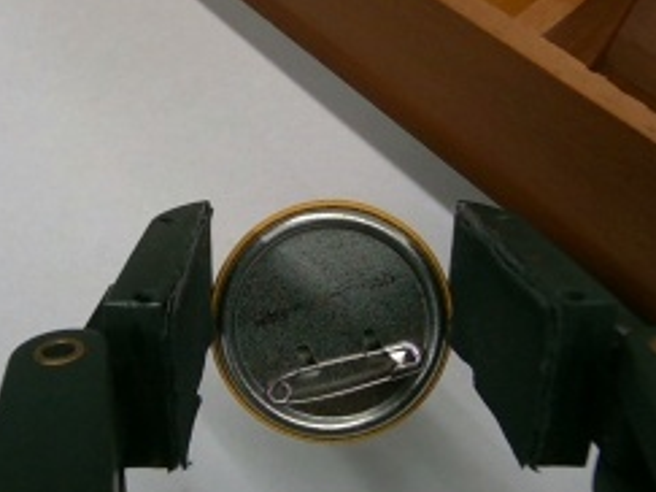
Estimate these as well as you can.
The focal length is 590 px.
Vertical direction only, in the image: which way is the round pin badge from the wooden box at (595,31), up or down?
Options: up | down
down
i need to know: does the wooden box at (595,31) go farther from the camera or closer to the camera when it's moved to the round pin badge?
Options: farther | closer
closer
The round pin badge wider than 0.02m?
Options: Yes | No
Yes
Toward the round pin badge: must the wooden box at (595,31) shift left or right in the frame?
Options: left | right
left
